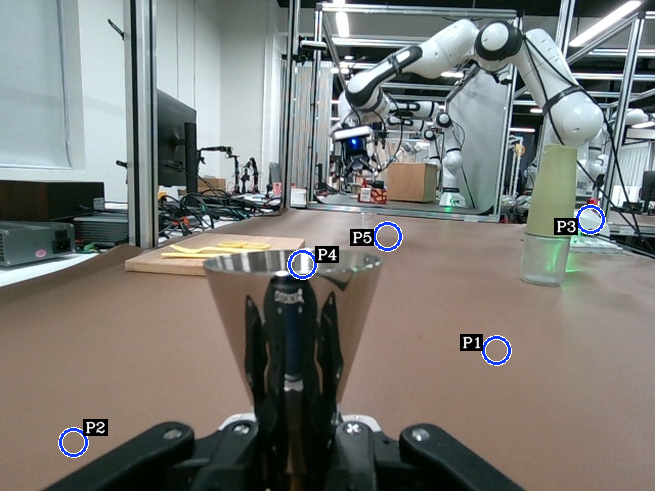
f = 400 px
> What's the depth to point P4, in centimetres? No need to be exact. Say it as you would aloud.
Fifteen centimetres.
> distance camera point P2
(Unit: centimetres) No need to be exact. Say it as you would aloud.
Twenty-two centimetres.
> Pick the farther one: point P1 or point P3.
Point P3.
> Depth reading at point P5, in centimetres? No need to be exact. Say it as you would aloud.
One hundred eighteen centimetres.
